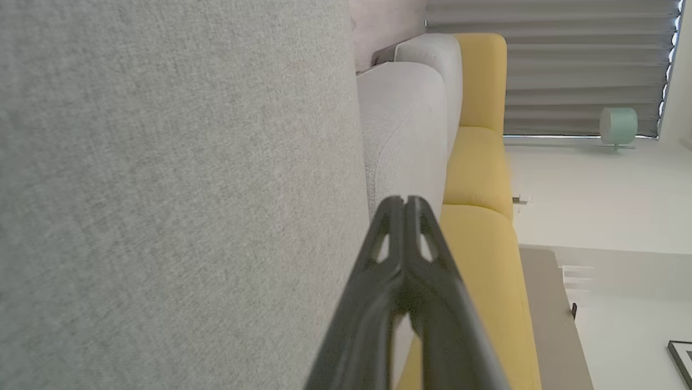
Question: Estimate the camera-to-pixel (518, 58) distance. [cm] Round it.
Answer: 317 cm

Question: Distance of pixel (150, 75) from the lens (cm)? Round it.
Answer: 15 cm

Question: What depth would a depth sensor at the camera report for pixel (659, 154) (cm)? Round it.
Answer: 278 cm

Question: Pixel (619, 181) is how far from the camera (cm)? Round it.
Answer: 242 cm

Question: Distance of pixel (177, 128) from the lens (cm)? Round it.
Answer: 17 cm

